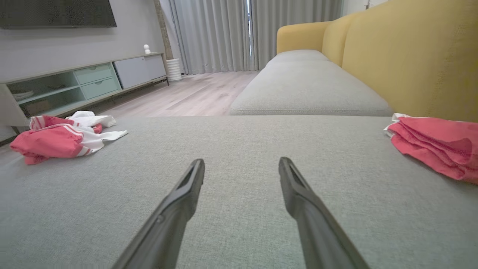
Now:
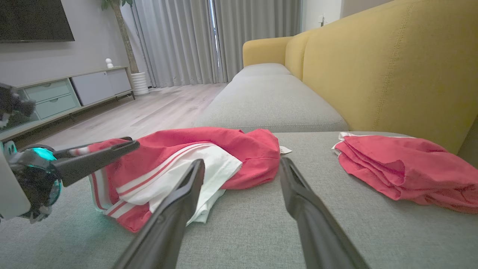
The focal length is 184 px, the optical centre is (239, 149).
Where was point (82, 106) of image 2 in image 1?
[122, 89]
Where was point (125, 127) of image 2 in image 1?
[161, 110]
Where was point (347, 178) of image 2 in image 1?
[402, 158]
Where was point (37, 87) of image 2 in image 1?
[85, 70]
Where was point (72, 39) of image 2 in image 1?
[115, 25]
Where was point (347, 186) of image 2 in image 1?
[402, 165]
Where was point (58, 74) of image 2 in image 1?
[101, 58]
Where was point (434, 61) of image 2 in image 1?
out of view
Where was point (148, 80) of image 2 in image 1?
[182, 67]
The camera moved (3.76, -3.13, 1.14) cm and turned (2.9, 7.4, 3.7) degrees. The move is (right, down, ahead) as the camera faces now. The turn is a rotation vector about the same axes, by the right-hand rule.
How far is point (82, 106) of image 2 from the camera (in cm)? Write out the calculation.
Same point in image 1: (122, 89)
Lens distortion: small
Corrected for the turn = (122, 89) rotated by (-2.9, -7.4, -3.7) degrees = (84, 103)
Parallax in y = 103 - 106 = -3 px, too small to triangulate
Estimated depth ≈ 200.5 cm
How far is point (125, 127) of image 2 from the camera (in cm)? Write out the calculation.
Same point in image 1: (161, 110)
Lens distortion: small
Corrected for the turn = (161, 110) rotated by (-2.9, -7.4, -3.7) degrees = (130, 124)
Parallax in x = 130 - 125 = 5 px, too small to triangulate
Estimated depth ≈ 172.8 cm
